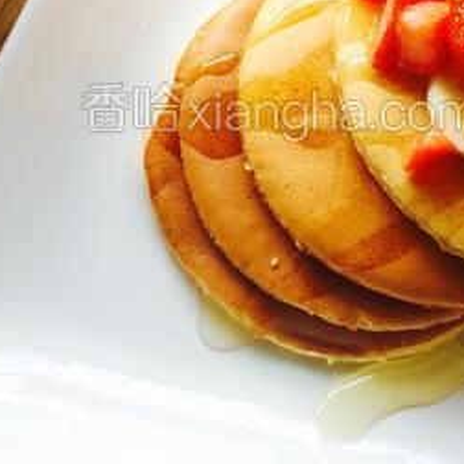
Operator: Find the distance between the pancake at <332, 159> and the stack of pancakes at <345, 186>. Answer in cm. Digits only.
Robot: 0.8
